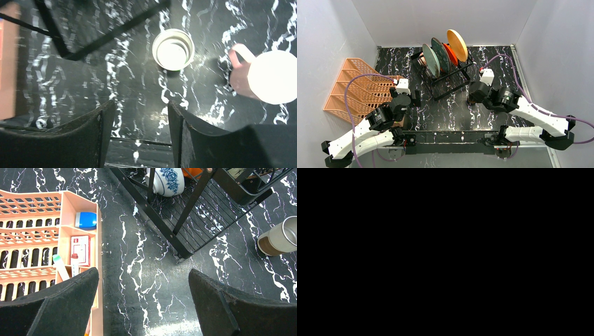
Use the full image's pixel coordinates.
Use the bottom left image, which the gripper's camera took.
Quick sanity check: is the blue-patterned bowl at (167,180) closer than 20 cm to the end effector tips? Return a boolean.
false
